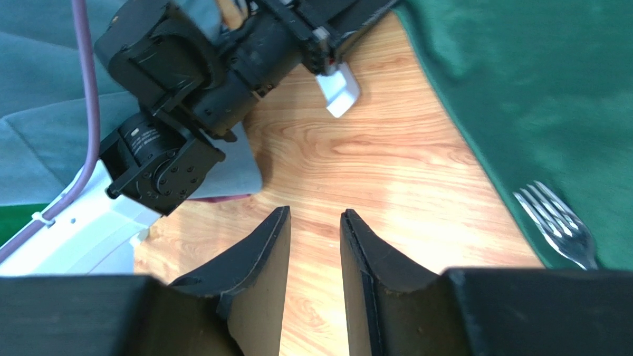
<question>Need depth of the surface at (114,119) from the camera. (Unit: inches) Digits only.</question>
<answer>12.1</answer>
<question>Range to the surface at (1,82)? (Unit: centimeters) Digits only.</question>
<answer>28.4</answer>
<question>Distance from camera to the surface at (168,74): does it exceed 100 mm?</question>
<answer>yes</answer>
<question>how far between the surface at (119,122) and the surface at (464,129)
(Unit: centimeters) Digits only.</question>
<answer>30.0</answer>
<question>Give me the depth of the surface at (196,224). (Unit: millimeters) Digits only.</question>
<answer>570</answer>
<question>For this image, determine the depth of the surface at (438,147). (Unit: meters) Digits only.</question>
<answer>0.292</answer>
